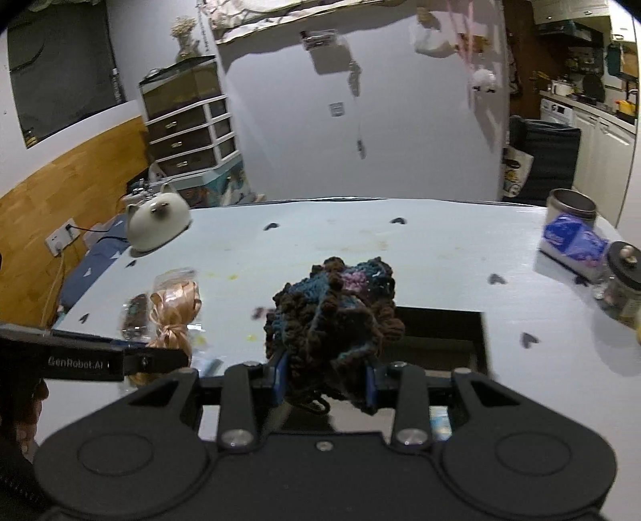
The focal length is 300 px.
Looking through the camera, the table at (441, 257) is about 45.1 centimeters away.
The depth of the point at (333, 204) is 64.3 centimeters.
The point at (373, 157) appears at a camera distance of 115.2 centimeters.
